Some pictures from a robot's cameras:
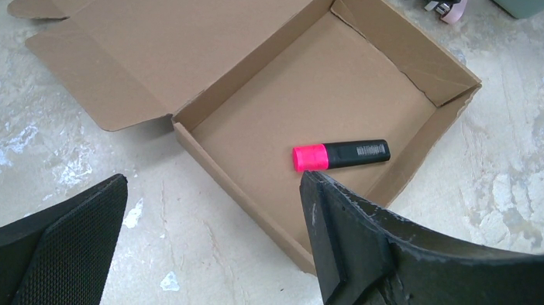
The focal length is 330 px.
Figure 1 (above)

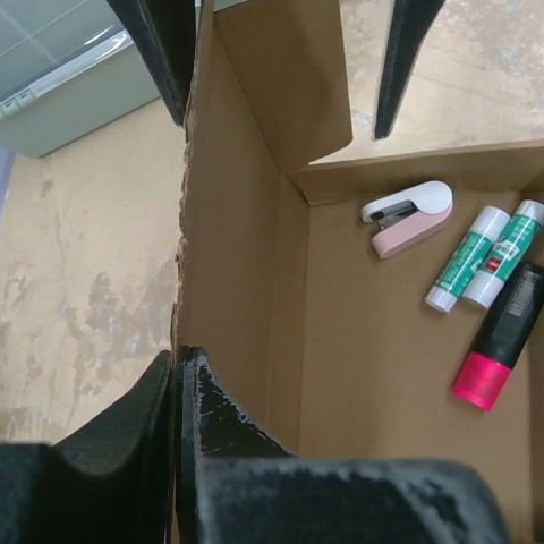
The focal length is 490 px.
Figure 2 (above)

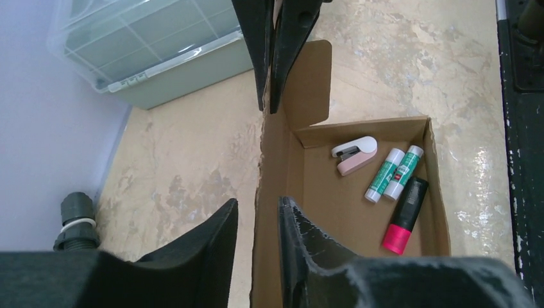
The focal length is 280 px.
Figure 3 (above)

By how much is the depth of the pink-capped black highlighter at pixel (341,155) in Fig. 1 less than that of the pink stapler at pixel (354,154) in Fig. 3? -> 6.0 cm.
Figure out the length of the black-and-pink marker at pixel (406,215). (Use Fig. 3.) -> 10.4 cm.
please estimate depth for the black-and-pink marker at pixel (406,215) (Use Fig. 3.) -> 35.8 cm.
